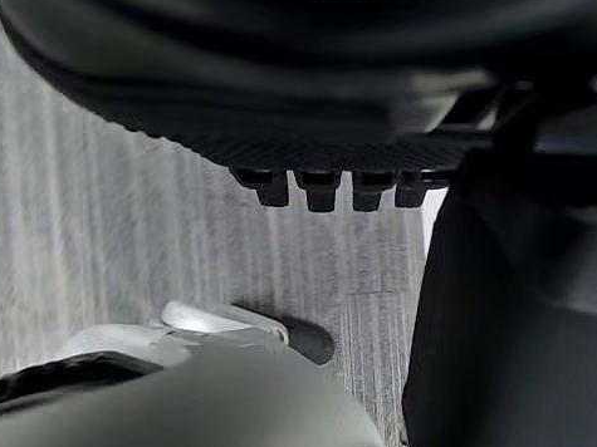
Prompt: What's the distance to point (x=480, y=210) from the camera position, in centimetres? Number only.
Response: 5.0

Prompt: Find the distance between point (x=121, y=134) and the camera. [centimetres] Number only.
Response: 61.2

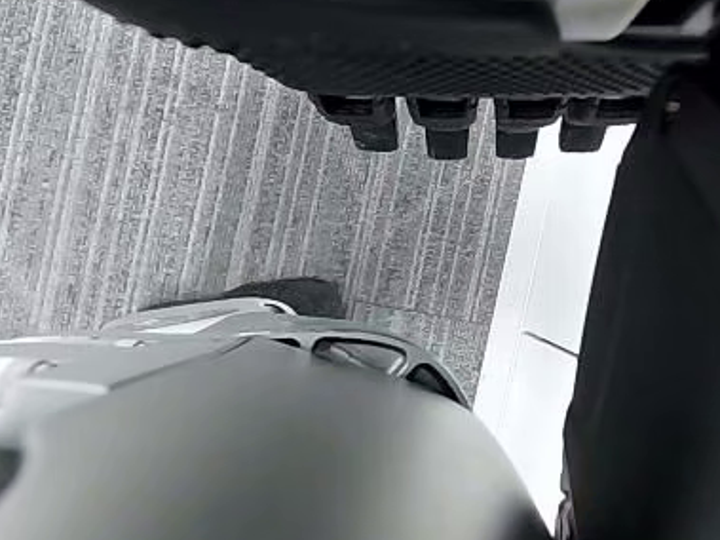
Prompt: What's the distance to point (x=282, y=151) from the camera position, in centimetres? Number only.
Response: 58.0

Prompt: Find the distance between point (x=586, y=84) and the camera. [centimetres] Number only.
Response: 7.2

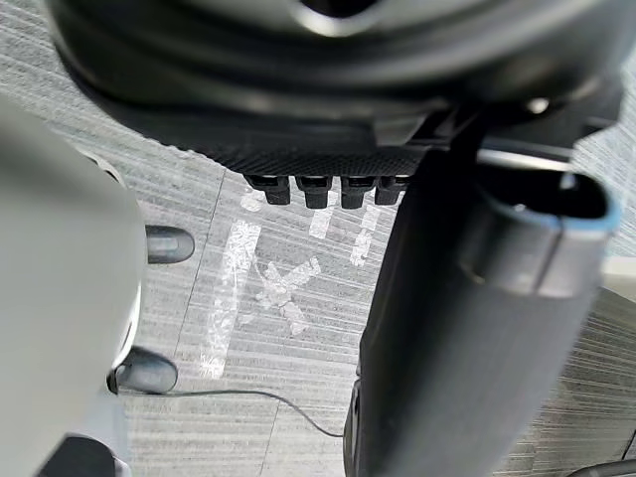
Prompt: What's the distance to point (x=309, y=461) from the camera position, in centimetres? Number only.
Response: 69.8

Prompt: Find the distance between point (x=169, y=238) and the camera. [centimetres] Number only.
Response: 53.9

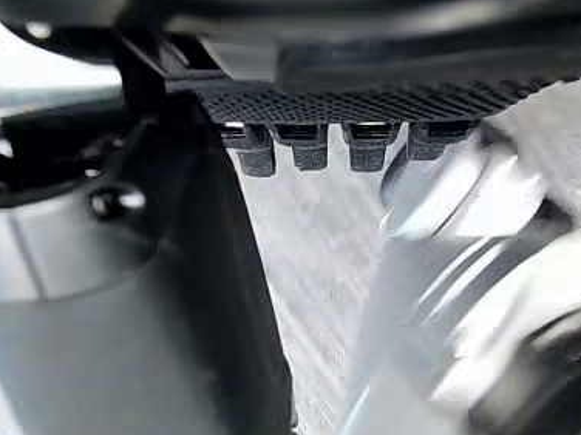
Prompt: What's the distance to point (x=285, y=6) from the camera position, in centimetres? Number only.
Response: 4.6

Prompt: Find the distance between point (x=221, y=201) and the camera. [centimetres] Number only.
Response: 6.2

